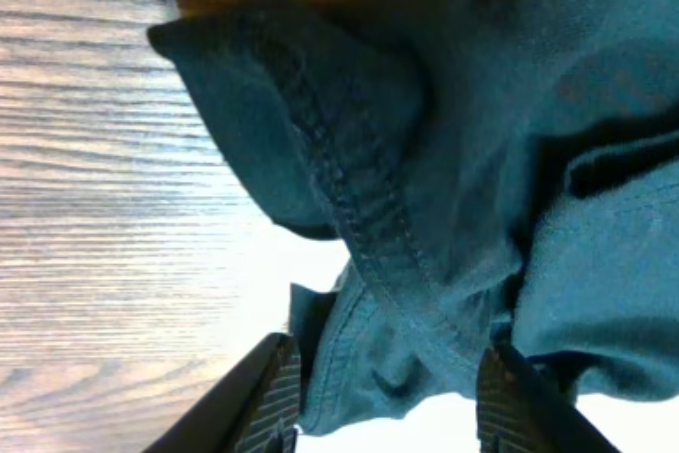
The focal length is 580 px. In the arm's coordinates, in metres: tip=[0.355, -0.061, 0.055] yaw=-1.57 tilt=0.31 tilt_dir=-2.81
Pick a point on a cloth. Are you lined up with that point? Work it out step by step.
Cloth: pixel (612, 142)
Going straight down, the gripper lands at: (372, 223)
Offset right in the image: about 0.062 m
Offset up in the image: about -0.004 m
Image right, in the arm's axes = (cos(yaw), sin(yaw)) = (cos(-1.57), sin(-1.57)) = (0.001, -1.000)
Image up, in the arm's axes = (-sin(yaw), cos(yaw)) = (1.000, 0.001)
Move = offset right * image right + offset up * image up = 0.062 * (0.001, -1.000) + (-0.004) * (1.000, 0.001) = (-0.004, -0.062) m
Target = tip + move = (0.355, -0.061) + (-0.004, -0.062) = (0.351, -0.123) m
Length of the move = sqrt((-0.004)^2 + (-0.062)^2) = 0.062 m
Lined up (within 0.02 m)? 0.062 >= 0.02, so no
